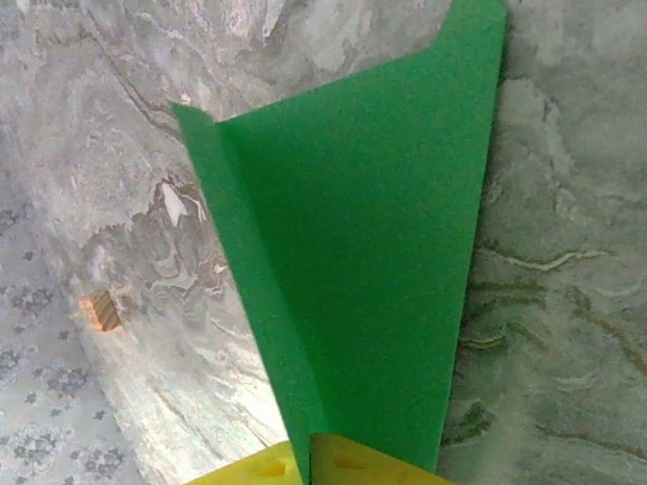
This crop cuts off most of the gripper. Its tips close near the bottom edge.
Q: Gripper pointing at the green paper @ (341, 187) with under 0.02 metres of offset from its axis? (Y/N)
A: N
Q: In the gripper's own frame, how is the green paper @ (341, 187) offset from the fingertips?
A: right by 0.007 metres, up by 0.037 metres, forward by 0.039 metres
